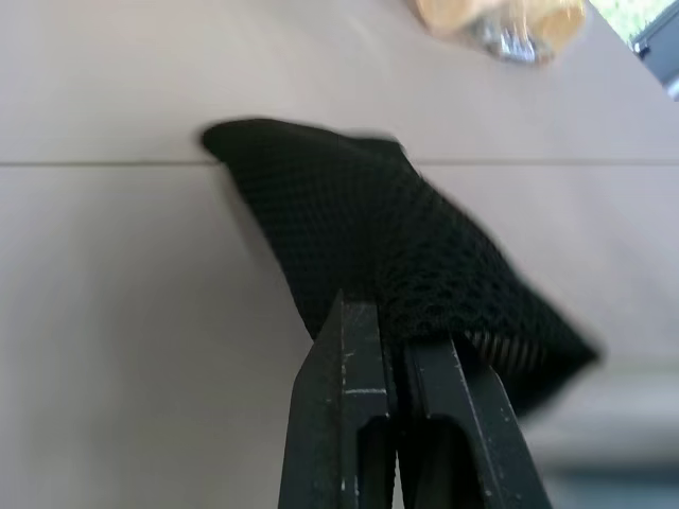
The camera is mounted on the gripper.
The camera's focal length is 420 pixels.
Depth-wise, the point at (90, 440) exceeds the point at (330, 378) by 5.2 centimetres.
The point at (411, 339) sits 6.8 centimetres from the camera.
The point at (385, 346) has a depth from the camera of 6.8 centimetres.
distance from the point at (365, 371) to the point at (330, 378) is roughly 0.5 centimetres
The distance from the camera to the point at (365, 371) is 6.2 centimetres.
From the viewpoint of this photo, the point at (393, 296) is 7.4 centimetres away.
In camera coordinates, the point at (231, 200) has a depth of 17.1 centimetres.
